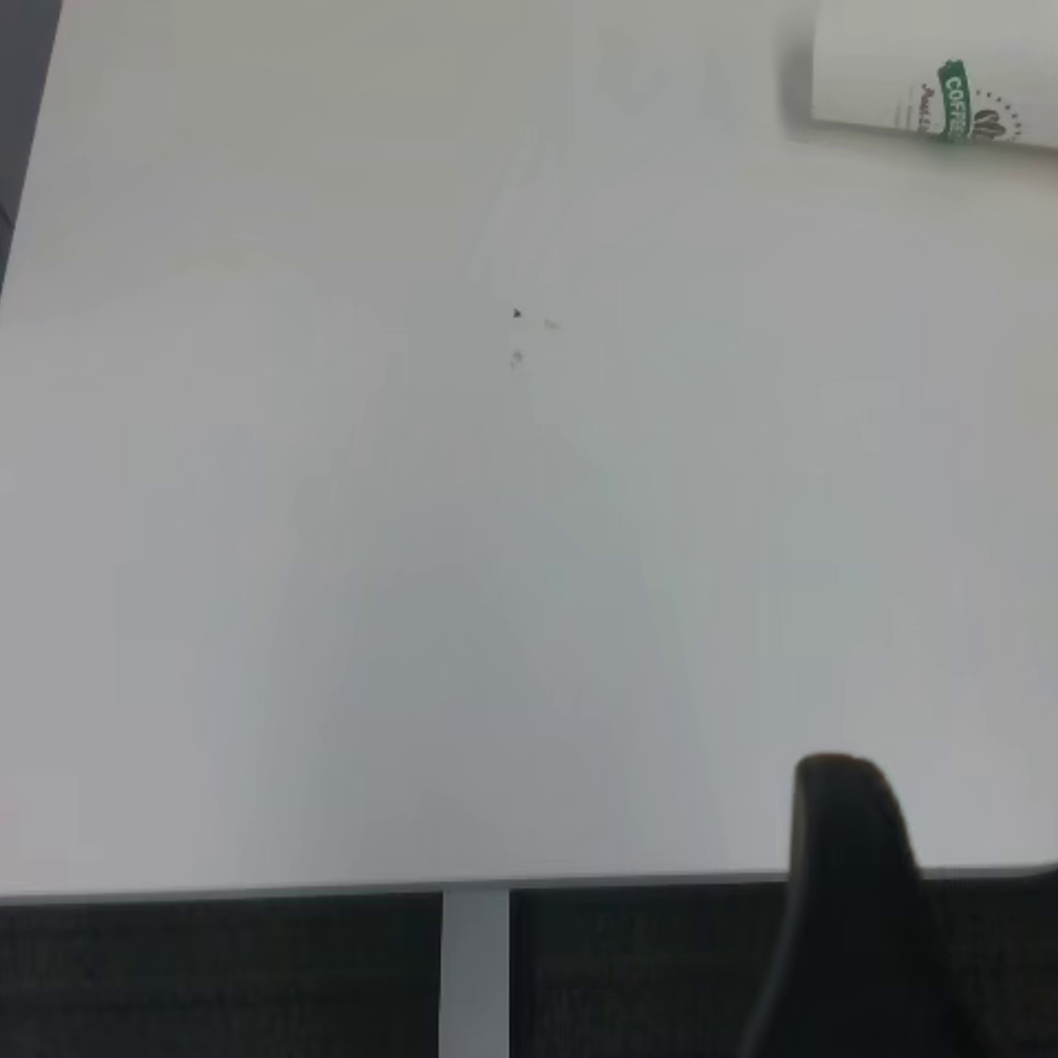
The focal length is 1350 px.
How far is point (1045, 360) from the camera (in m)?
0.548
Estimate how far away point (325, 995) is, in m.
1.370
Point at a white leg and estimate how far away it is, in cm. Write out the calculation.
Position in the image: (477, 915)
Edges: (441, 974), (508, 974)
Size in pixels = 508 − 441 = 67 px
Actual size ≈ 6.7 cm
Depth = focal length × actual size / size in pixels = 1350 × 6.7 / 67 = 135.0 cm
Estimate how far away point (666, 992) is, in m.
1.362
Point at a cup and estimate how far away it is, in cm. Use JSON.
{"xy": [957, 71], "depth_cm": 55.5}
